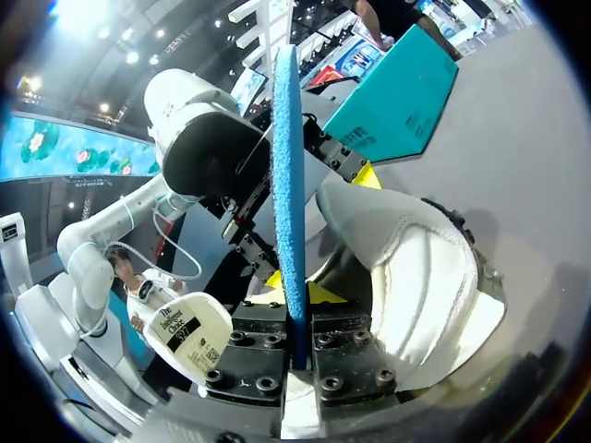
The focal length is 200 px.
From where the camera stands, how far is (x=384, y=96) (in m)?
0.231

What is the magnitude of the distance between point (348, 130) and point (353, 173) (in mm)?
277

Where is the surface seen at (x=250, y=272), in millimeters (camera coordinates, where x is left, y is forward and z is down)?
(684, 2582, 834)

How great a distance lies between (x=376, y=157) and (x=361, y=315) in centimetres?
37.8

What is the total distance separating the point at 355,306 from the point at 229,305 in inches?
118.00

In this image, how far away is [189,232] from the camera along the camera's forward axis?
8.015 feet

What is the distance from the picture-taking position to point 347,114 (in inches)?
11.99

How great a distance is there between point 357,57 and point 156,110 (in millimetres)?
7828

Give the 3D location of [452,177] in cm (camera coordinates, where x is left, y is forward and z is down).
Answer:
(-17.1, 16.7, -3.9)

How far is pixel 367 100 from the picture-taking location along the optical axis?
23.4cm

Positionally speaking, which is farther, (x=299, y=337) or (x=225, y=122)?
(x=225, y=122)

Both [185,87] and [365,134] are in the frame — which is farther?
[365,134]

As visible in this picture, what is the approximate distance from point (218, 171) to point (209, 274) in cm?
281.2

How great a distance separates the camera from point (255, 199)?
171 millimetres

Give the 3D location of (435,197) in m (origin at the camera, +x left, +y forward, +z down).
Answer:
(-0.152, 0.182, -0.017)

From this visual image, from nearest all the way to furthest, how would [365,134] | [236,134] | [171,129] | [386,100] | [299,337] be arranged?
[299,337] < [171,129] < [236,134] < [386,100] < [365,134]

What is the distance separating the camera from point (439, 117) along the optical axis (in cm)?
24.9

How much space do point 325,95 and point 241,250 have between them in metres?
2.713

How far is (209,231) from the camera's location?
2.486 meters

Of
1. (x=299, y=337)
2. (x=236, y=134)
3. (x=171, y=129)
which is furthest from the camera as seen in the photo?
(x=236, y=134)

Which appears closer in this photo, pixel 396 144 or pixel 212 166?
pixel 212 166

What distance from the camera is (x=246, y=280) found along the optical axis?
2573mm

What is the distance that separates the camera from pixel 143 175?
4.550m
